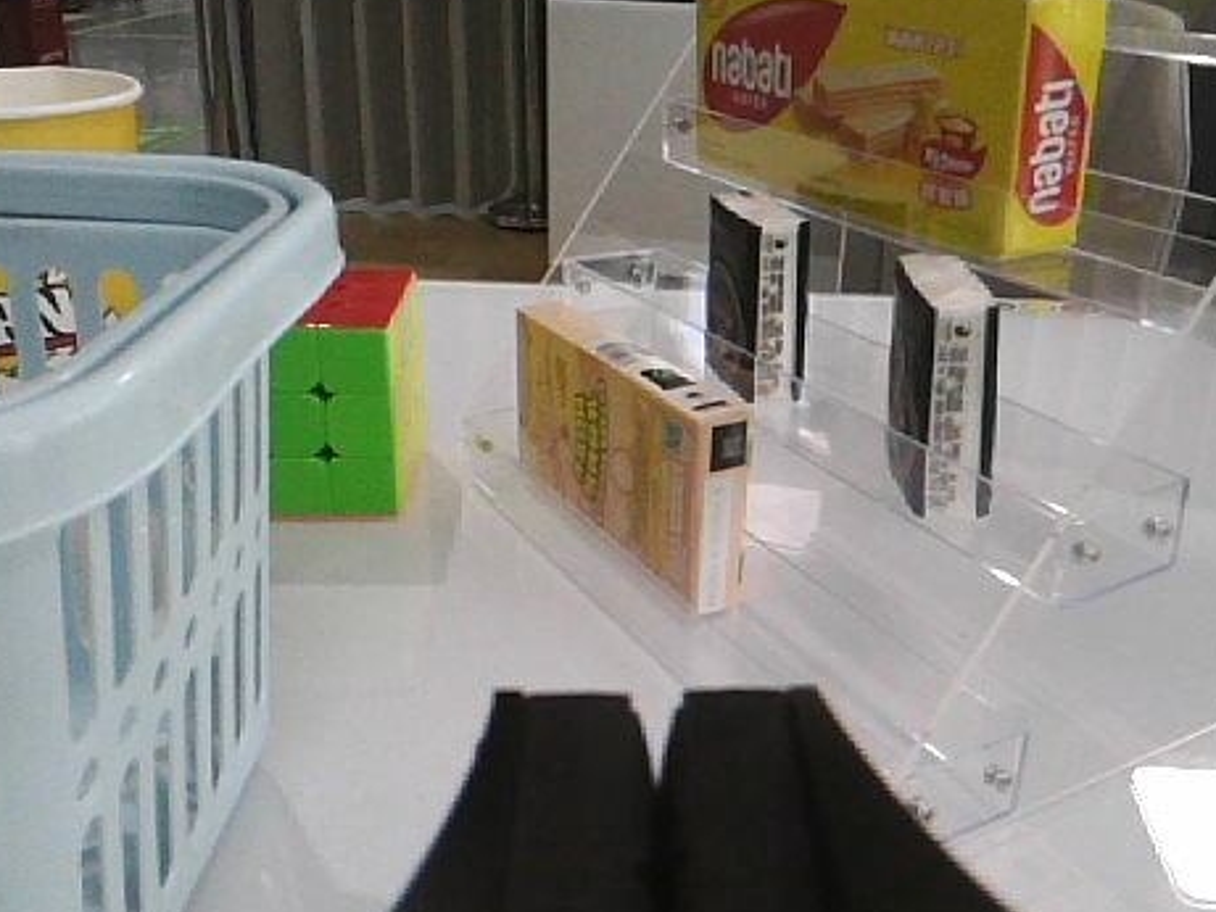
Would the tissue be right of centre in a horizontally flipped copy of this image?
No
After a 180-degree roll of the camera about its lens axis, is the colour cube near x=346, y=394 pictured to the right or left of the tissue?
Right
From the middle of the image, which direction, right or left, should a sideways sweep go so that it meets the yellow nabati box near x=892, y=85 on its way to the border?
Right
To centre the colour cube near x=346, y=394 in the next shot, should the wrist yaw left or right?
Left
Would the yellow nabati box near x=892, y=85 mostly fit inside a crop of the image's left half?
No
